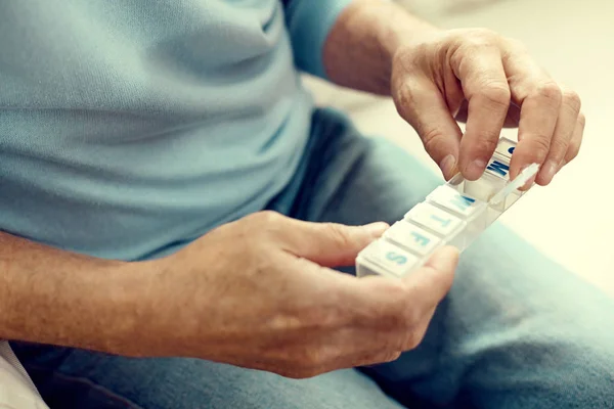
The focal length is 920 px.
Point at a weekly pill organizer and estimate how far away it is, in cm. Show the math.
Position in the image: (446, 218)
Edge pixels: (358, 275), (536, 165)
Size in pixels = √((536 - 358)² + (275 - 165)²) = 209 px
Real size ≈ 11.5 cm
Depth = focal length × real size / size in pixels = 920 × 11.5 / 209 = 50.6 cm
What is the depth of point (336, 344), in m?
0.464
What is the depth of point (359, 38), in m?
0.684
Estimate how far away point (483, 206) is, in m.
0.514
